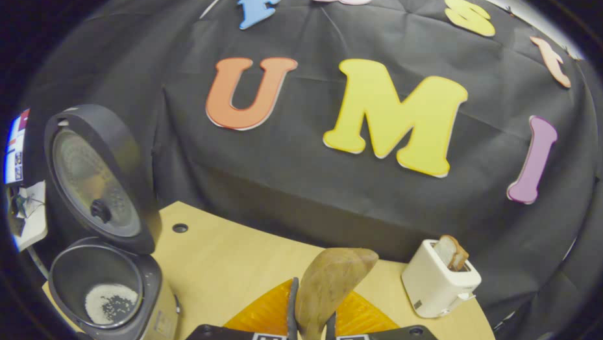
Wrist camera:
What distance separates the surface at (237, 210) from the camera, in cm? 72.2
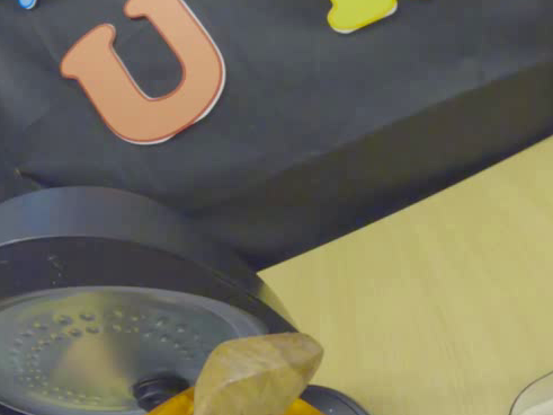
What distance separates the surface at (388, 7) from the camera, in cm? 48.1
